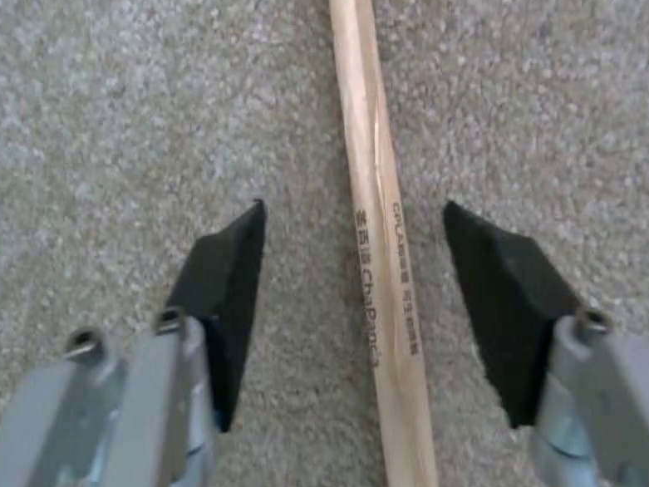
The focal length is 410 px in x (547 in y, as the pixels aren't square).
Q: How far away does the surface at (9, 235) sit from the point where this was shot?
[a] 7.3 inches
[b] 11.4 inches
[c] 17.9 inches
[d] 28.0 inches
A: a
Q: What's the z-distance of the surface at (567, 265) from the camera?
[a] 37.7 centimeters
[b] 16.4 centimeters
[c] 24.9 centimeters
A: b
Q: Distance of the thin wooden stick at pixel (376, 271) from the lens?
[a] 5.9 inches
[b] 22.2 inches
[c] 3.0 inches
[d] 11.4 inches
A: a
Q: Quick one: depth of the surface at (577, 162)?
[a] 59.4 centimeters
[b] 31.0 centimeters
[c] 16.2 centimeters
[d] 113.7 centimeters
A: c
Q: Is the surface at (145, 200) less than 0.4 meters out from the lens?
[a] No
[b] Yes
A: b
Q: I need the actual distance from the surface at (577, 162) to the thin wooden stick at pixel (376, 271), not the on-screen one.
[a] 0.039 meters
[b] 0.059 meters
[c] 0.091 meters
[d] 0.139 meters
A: c
